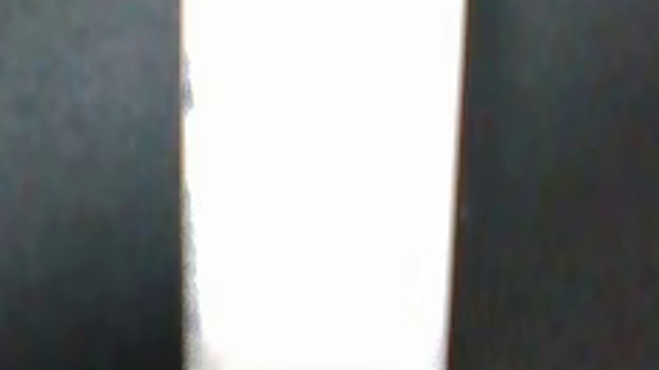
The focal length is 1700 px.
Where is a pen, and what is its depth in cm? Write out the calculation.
Location: (323, 82)
Edge pixels: (180, 193), (455, 193)
Apparent size = 455 - 180 = 275 px
Real size: about 1.7 cm
Depth = focal length * real size / apparent size = 1700 * 1.7 / 275 = 10.5 cm
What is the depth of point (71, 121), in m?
0.109
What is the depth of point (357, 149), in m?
0.099
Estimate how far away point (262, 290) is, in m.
0.102
